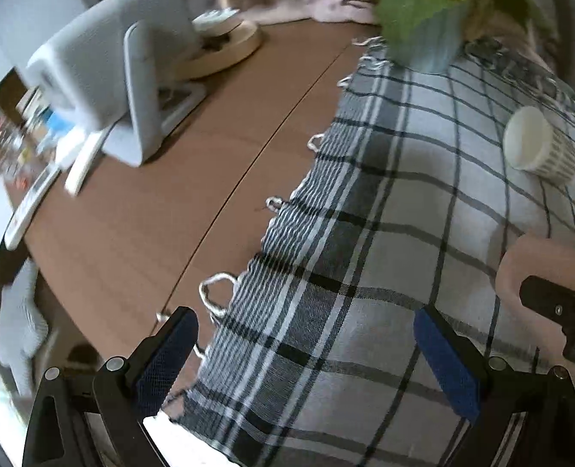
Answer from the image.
Tell me the distance from the viewpoint to the pale blue ribbed vase at (433, 45). (Unit: inches) Around 9.0 in.
the depth at the fringed grey-and-black plaid cloth at (394, 221)? (Unit: inches) It's roughly 7.5 in from the lens.
What distance separates the checked cloth at (394, 242) from the camera? (Unit: inches) Roughly 7.2 in from the viewpoint.
Find the real distance, not the image one, between the brown wooden table at (146, 217) and the pale blue ribbed vase at (433, 45). (Unit: inches) They're about 15.1 in apart.
Please verify whether the lens is less than 3.9 in from the brown wooden table at (146, 217). Return a boolean. false
Find the depth of the spot at (327, 366). (Unit: inches) 6.1 in or so.
